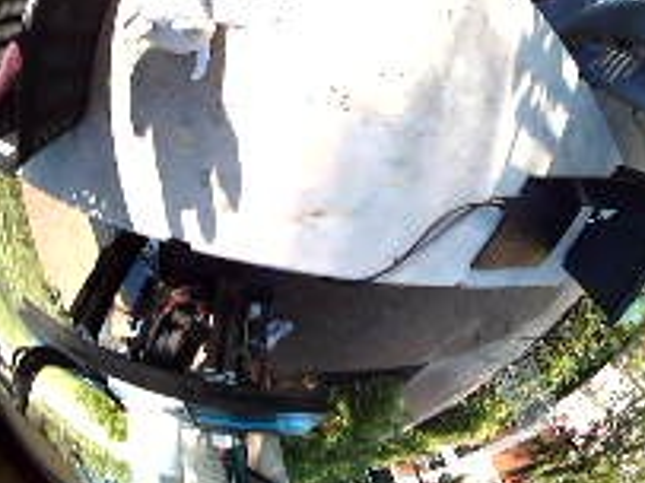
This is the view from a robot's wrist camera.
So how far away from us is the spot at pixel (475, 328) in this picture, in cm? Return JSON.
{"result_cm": 187.7}
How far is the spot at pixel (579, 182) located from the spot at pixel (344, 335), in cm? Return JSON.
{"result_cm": 145.5}
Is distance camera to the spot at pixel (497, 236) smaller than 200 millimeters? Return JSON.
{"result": false}
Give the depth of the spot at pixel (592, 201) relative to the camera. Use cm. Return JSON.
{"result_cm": 34.9}
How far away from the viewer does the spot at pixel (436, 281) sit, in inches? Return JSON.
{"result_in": 20.2}
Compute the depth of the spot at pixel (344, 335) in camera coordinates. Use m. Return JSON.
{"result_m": 1.508}
